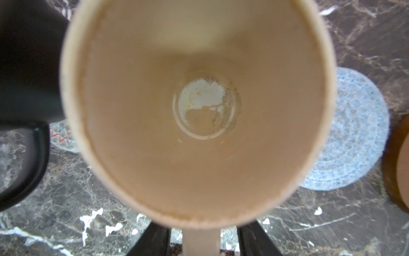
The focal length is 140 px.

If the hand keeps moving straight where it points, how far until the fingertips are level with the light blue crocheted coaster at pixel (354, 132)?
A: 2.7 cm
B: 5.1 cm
B

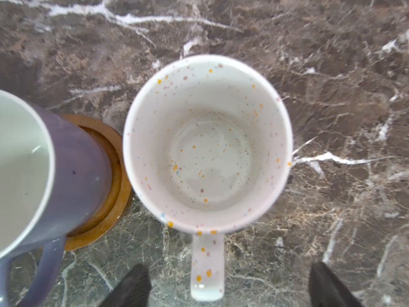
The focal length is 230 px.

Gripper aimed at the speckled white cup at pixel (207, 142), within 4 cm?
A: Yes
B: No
A

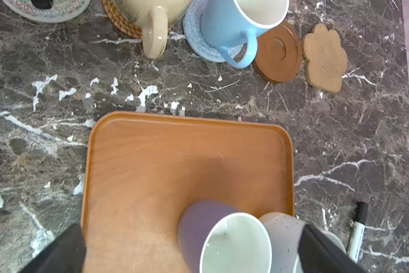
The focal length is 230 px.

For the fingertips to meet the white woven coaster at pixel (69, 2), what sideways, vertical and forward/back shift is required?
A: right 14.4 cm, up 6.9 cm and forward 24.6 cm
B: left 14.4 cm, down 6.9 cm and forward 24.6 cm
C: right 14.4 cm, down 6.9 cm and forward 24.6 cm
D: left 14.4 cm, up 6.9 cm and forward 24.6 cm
D

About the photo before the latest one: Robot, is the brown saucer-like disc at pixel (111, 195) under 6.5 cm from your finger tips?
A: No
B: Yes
A

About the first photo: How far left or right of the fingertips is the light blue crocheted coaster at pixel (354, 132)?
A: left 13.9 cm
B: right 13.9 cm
B

